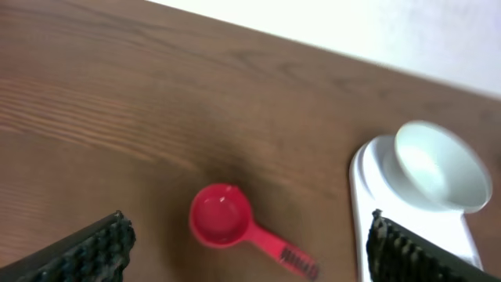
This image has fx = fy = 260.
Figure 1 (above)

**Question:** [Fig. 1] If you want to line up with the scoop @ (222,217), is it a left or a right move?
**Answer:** Left.

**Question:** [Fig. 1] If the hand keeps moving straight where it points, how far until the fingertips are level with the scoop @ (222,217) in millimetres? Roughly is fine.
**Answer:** 145 millimetres.

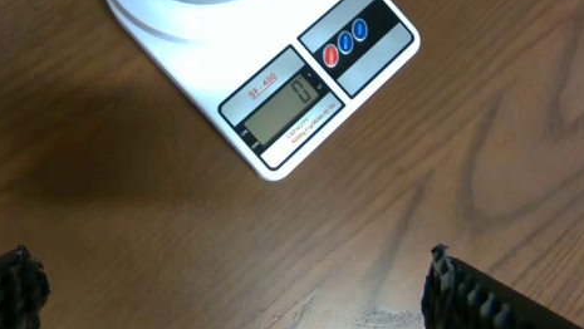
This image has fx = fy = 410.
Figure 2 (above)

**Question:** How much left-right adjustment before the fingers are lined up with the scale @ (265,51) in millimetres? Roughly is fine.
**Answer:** 18 millimetres to the right.

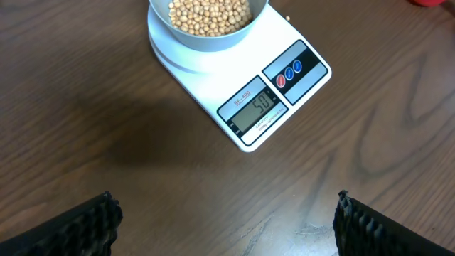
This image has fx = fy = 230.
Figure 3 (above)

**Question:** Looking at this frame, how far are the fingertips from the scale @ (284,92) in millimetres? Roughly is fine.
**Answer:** 205 millimetres.

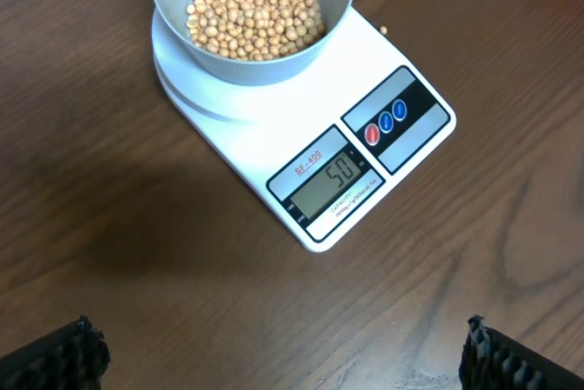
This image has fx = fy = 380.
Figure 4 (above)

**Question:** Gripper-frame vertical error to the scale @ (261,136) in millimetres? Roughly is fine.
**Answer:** 3 millimetres up.

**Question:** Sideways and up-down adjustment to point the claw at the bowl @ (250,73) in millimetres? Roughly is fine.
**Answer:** 21 millimetres to the left; 46 millimetres up.

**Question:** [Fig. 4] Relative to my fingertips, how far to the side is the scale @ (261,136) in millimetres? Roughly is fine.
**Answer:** 17 millimetres to the left.

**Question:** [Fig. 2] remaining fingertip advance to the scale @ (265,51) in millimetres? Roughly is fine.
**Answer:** 194 millimetres.

